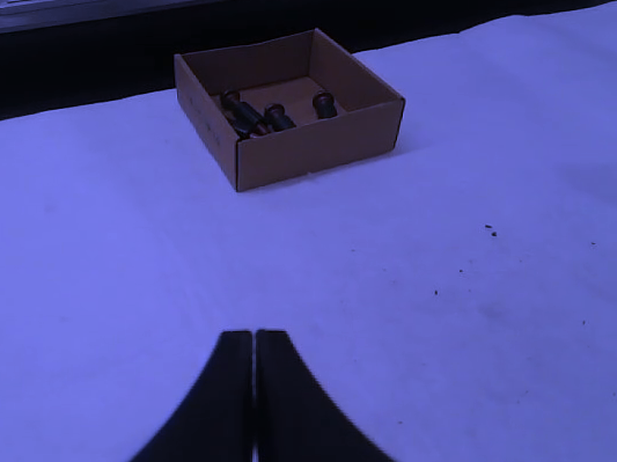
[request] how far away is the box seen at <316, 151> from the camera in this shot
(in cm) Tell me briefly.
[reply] Along the camera's viewing axis, the box seen at <316, 151> is 45.7 cm out.
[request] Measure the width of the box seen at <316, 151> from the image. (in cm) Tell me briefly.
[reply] Side to side, the width of the box seen at <316, 151> is about 16.8 cm.
